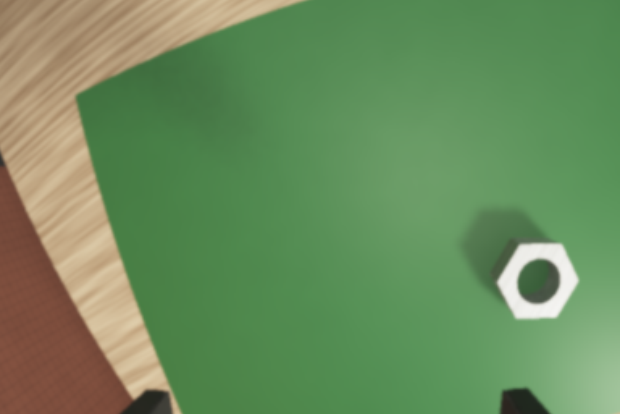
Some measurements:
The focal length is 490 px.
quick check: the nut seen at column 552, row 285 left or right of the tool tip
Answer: Right.
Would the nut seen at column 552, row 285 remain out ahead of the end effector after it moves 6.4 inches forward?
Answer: No.
